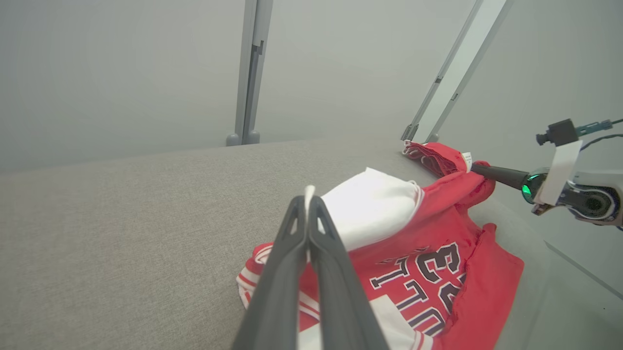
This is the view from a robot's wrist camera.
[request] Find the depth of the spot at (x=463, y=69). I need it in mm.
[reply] roughly 1081 millimeters
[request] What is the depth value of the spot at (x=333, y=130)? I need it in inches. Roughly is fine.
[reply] roughly 39 inches
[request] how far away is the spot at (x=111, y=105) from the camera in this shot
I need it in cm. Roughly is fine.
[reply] roughly 51 centimeters
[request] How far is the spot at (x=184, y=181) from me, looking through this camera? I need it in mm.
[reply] roughly 330 millimeters
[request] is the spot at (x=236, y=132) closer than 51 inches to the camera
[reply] yes
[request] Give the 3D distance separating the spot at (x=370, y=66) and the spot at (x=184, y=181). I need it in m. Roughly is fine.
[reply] roughly 0.79 meters
